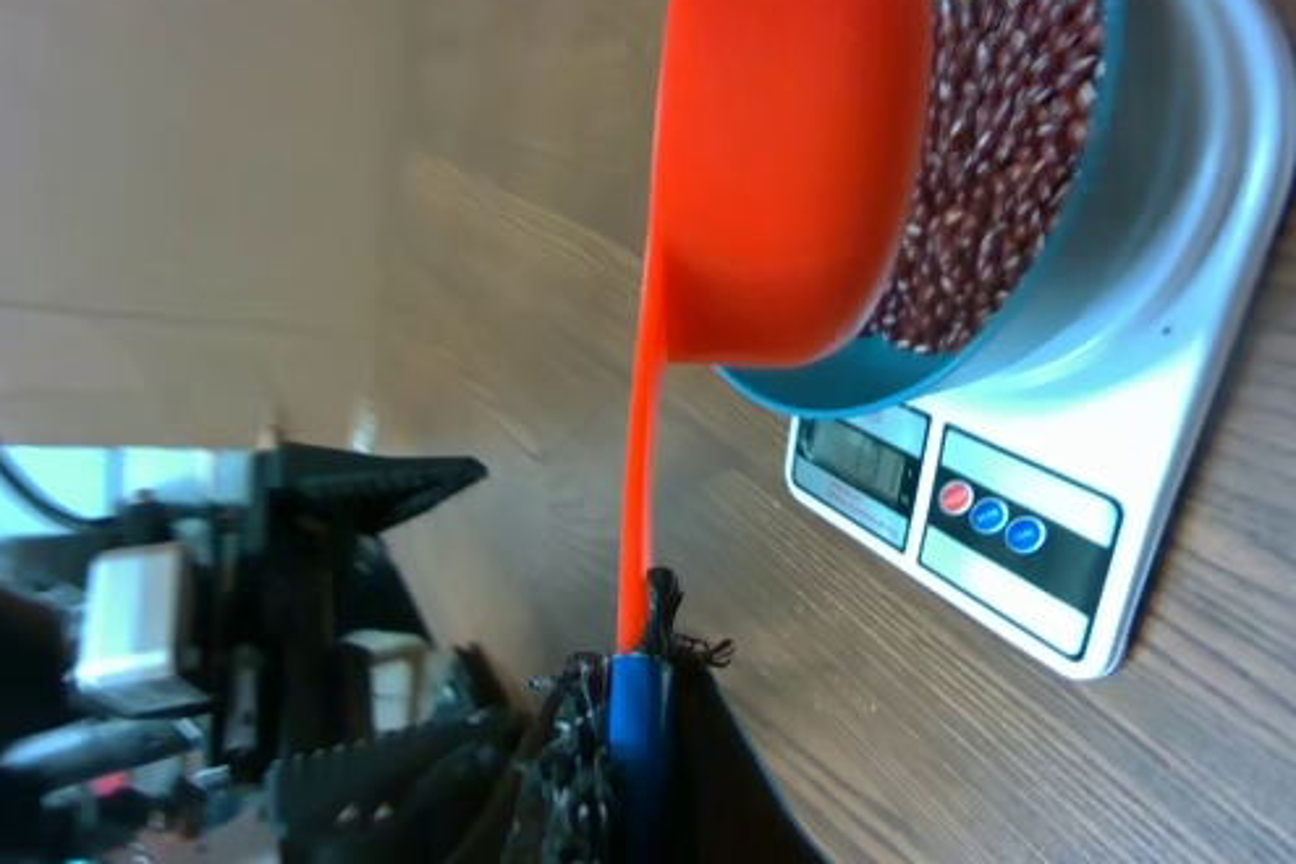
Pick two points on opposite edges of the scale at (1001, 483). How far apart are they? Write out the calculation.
Physical span ≈ 19.1 cm
Opposite edges: (926, 585), (1290, 53)
Span in the image = √((1290 - 926)² + (585 - 53)²) = 645 px
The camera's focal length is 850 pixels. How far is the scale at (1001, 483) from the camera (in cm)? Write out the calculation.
Depth = focal length · physical span / span in the image = 850 · 19.1 / 645 = 25.2 cm
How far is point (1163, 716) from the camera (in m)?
0.25
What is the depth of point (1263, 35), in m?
0.21
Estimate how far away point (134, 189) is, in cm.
81.9
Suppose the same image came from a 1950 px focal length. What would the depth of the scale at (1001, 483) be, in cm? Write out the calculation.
Depth = focal length · physical span / span in the image = 1950 · 19.1 / 645 = 57.7 cm
